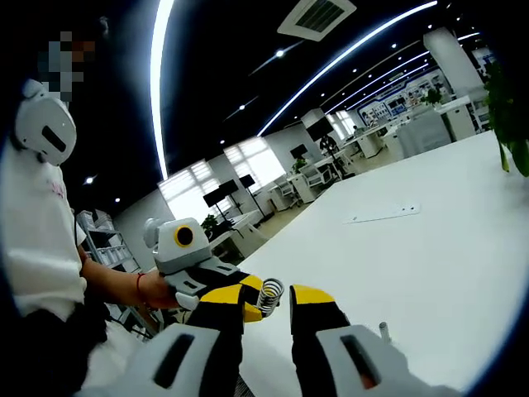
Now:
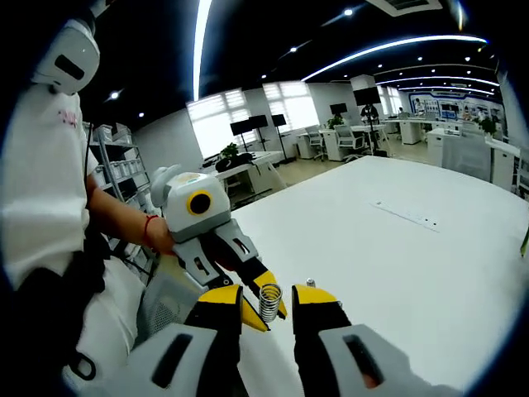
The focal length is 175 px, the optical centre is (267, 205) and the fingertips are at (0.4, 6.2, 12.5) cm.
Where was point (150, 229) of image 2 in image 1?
[142, 283]
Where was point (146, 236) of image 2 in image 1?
[139, 291]
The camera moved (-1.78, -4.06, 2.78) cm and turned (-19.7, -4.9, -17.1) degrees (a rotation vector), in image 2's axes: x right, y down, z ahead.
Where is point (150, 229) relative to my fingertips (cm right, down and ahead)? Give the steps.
In image 1: (142, 283)
Lens distortion: too large to triangulate
Depth: about 22.3 cm
Right of the camera: about -18.0 cm
Down from the camera: about 3.8 cm
From the fingertips = (right, down, depth) - fingertips = (-18.0, 3.8, 22.3) - (0.4, 6.2, 12.5) = (-18.4, -2.4, 9.8) cm
Between the fingers? no
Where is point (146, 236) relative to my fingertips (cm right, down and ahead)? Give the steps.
In image 1: (139, 291)
Lens distortion: too large to triangulate
Depth: about 23.2 cm
Right of the camera: about -19.8 cm
Down from the camera: about 5.2 cm
From the fingertips = (right, down, depth) - fingertips = (-19.8, 5.2, 23.2) - (0.4, 6.2, 12.5) = (-20.2, -1.0, 10.7) cm
Between the fingers? no
